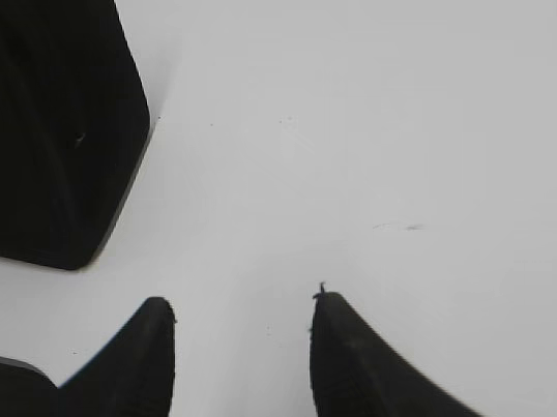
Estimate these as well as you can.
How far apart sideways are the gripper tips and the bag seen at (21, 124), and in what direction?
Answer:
0.133 metres left
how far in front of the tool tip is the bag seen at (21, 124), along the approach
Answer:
0.214 metres
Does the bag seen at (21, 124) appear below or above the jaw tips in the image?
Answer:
above
